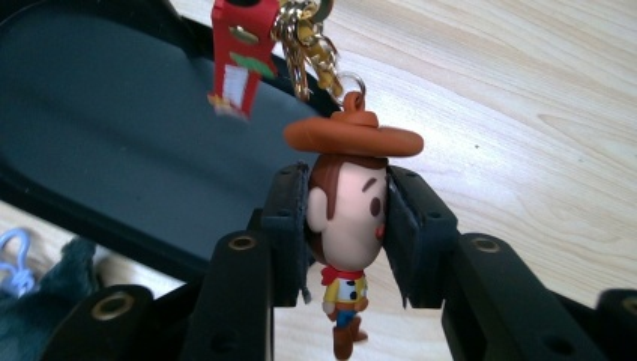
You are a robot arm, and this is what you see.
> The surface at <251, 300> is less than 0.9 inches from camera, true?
no
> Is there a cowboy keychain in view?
yes
